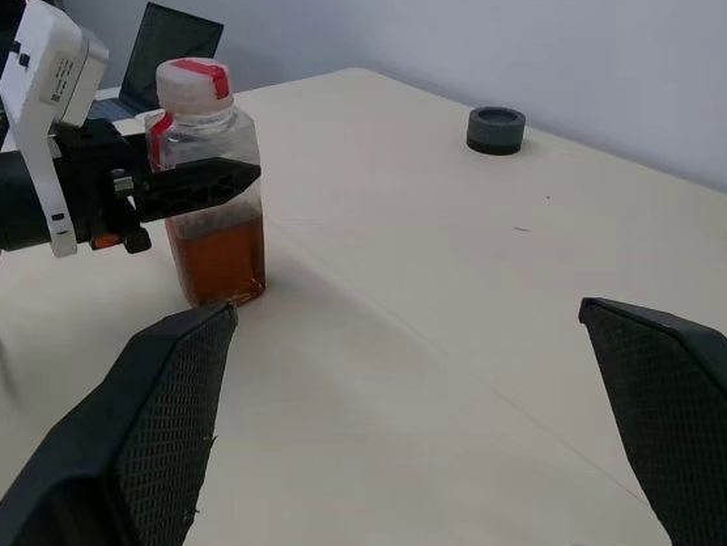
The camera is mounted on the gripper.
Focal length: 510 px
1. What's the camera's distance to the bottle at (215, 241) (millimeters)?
Roughly 314 mm.
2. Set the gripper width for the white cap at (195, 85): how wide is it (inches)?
Around 1.5 in across.
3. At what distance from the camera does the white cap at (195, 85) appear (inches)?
10.3 in or so.
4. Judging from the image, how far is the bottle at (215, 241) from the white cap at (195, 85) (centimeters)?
Straight line: 9.3 cm.
